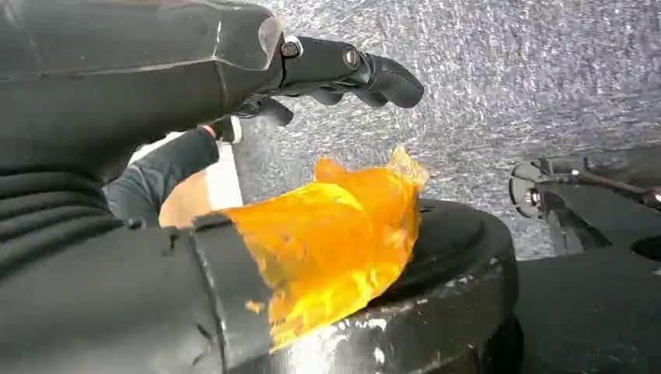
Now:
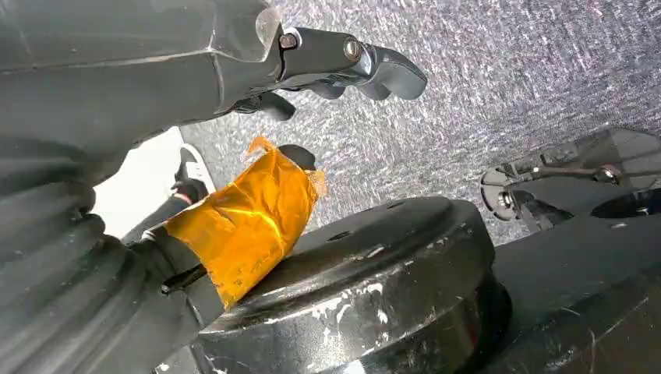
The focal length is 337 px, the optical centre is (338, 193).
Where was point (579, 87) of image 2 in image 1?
[652, 91]
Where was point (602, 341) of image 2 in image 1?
out of view
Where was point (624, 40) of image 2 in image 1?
out of view
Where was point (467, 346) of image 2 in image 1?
out of view
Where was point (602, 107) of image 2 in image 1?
out of view
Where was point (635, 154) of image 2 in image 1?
out of view
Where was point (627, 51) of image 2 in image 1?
out of view
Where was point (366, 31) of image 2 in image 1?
out of view
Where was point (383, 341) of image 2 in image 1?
out of view
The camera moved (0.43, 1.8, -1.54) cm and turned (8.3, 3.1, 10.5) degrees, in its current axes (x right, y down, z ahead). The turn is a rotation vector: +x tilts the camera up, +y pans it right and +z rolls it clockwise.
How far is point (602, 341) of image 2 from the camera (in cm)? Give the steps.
Same point in image 1: out of view, so can't triangulate
Depth: about 9.4 cm
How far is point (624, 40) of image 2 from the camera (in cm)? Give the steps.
Same point in image 1: out of view, so can't triangulate
Depth: about 43.5 cm
